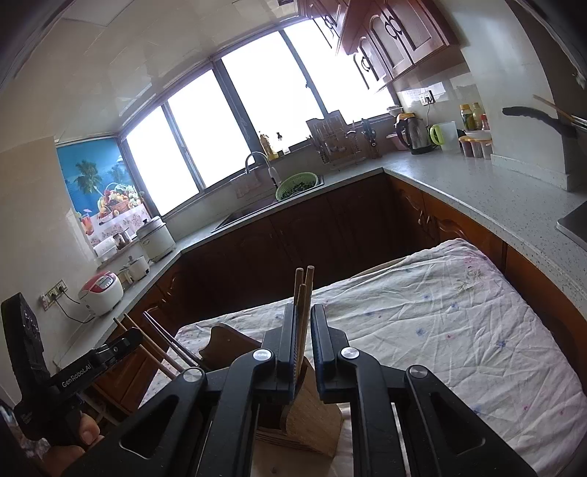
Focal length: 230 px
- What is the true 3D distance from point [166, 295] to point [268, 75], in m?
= 1.910
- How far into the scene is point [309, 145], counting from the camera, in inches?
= 63.0
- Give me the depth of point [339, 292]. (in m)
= 0.452
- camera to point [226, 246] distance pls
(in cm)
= 140.2
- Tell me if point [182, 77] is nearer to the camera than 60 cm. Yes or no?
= no
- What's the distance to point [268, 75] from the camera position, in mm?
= 1515
